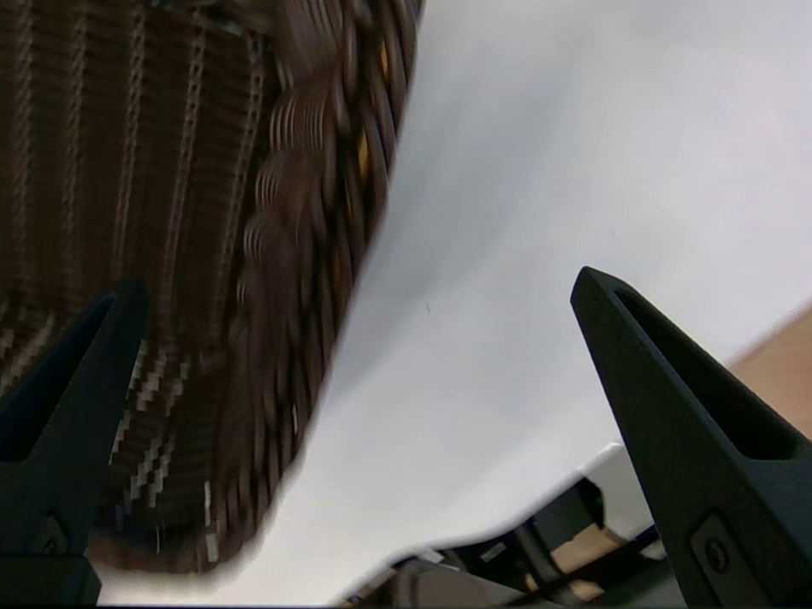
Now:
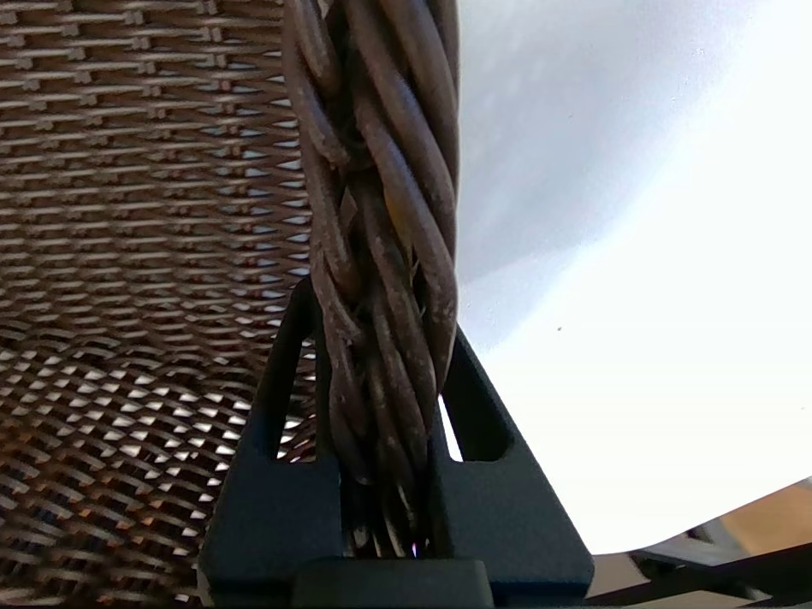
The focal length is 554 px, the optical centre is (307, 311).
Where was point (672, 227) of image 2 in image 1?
[513, 257]
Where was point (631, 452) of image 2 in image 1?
[489, 472]
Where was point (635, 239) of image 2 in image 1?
[486, 266]
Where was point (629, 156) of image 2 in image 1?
[479, 194]
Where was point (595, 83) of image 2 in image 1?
[453, 132]
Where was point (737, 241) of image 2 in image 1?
[562, 273]
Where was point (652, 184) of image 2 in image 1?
[497, 219]
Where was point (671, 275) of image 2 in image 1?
[515, 300]
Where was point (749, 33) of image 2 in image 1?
[558, 107]
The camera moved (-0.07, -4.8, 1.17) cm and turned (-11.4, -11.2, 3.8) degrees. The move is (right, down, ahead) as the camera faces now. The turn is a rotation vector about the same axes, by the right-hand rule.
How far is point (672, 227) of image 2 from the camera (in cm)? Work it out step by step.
Match in image 1: (513, 257)
Lens distortion: small
With the camera's turn undone = (513, 257) rotated by (11.4, 11.2, -3.8) degrees = (653, 110)
Shift in y = 110 - 227 = -117 px
Pixels from centre = 110 - 311 = -201 px
Depth = (focal length × move down - pixels from centre × move ahead) / shift = (554 × (-4.8) - (-201) × 1.17) / (-117) = (-2659.2 - (-235.17)) / (-117) = -2424.03 / (-117) = 20.7 cm
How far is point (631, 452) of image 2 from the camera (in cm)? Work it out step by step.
Match in image 1: (489, 472)
Lens distortion: small
With the camera's turn undone = (489, 472) rotated by (11.4, 11.2, -3.8) degrees = (617, 350)
Shift in y = 350 - 452 = -102 px
Pixels from centre = 350 - 311 = 39 px
Depth = (focal length × move down - pixels from centre × move ahead) / shift = (554 × (-4.8) - 39 × 1.17) / (-102) = (-2659.2 - 45.63) / (-102) = -2704.83 / (-102) = 26.5 cm
